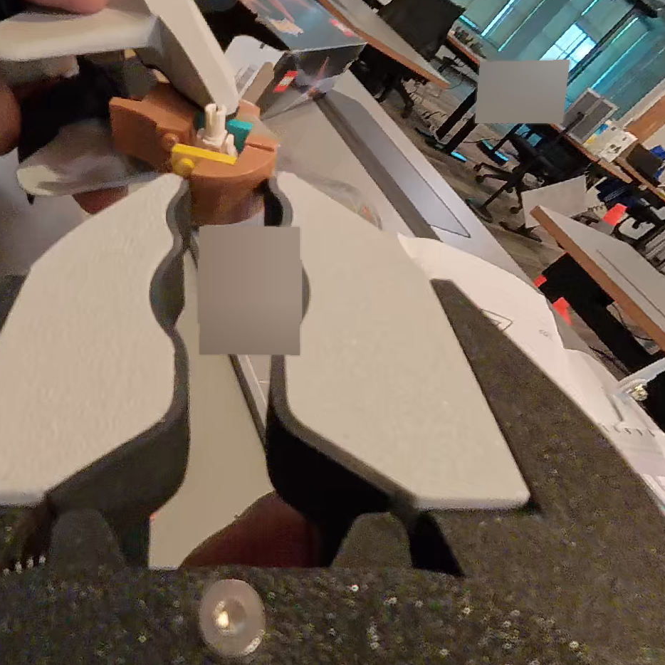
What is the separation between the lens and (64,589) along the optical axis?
53 millimetres

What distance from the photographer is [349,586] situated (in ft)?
0.19

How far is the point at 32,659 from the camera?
49 millimetres

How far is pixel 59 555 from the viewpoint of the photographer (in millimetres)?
58

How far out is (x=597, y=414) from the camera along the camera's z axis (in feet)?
1.63

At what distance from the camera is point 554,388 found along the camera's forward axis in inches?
3.40

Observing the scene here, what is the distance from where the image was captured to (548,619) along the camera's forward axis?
0.06 meters

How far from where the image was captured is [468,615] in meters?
0.06

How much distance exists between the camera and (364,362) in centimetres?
8.4
